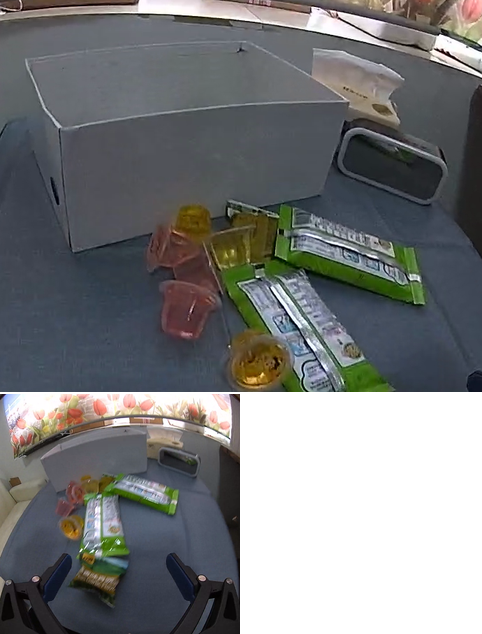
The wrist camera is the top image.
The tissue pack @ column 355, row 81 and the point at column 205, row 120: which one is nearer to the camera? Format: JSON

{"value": "point at column 205, row 120"}

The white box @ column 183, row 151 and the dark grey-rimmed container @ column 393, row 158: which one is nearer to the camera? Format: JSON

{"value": "white box"}

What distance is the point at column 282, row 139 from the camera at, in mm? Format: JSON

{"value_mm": 413}

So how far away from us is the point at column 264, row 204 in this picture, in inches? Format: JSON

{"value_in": 17.8}

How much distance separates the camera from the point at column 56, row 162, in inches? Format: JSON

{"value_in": 12.8}

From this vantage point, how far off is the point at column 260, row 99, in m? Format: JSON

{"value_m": 0.562}

